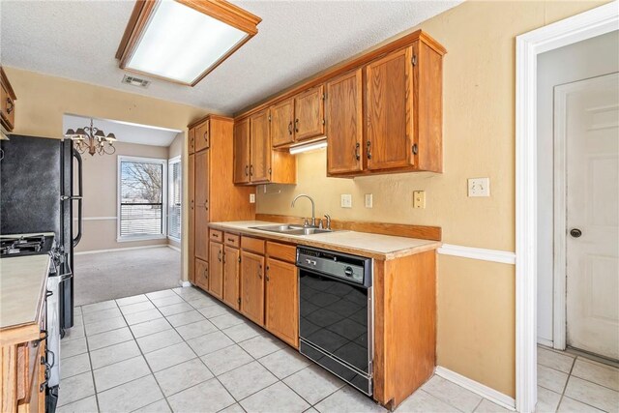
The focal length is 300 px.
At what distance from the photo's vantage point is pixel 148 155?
722cm

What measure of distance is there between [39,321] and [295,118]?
2347 mm

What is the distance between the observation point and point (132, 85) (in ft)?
10.9

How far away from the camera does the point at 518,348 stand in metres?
1.69

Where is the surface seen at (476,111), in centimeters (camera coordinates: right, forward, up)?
(105, 187, 60)

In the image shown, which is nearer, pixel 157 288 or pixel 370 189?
pixel 370 189

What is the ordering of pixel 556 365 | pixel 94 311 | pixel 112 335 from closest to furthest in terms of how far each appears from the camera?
pixel 556 365 → pixel 112 335 → pixel 94 311

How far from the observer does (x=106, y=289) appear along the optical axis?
393 cm

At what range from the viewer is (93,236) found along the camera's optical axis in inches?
257

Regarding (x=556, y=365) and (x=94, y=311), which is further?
(x=94, y=311)

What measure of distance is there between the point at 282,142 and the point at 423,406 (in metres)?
2.33

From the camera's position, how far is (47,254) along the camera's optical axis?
61.2 inches

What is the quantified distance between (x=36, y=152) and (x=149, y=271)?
2.88 meters

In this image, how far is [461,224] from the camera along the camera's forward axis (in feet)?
6.34

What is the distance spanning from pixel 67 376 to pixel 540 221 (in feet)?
12.1

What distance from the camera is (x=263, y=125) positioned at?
3.20 metres

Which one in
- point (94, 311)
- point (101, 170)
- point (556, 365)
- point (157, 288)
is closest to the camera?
point (556, 365)

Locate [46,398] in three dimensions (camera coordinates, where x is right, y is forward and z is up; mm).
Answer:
(-1333, 1513, -977)

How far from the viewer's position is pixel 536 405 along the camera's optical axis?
1.71 m

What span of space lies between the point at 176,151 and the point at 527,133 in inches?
271

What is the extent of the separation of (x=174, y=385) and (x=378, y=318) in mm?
1368

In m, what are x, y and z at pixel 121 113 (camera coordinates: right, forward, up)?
(-2.19, 3.47, 1.08)
